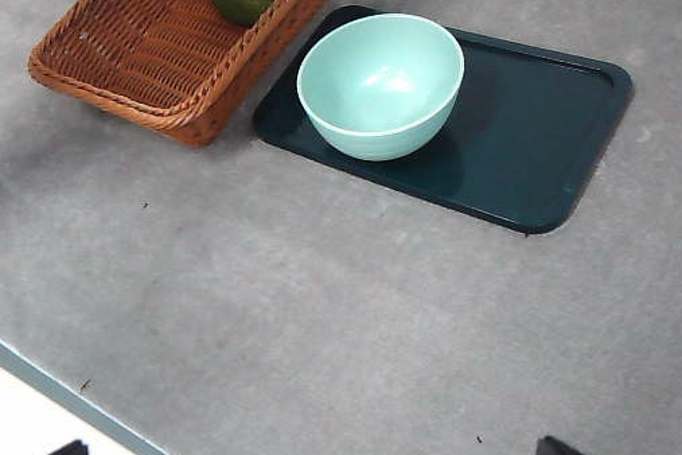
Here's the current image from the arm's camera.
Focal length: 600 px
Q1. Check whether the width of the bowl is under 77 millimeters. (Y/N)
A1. N

